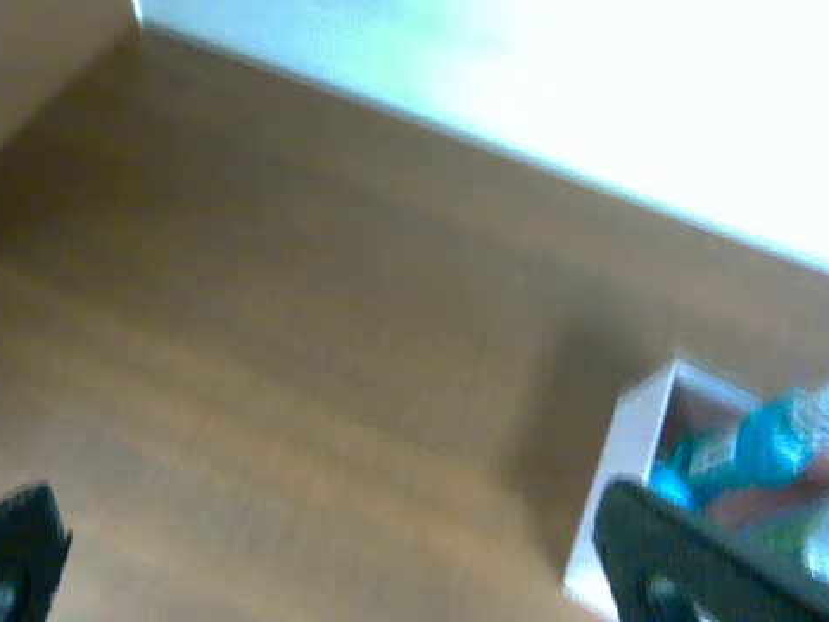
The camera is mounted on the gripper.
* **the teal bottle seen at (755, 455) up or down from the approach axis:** down
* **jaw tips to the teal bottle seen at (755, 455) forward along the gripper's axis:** 249 mm
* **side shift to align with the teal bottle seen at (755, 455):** right by 305 mm
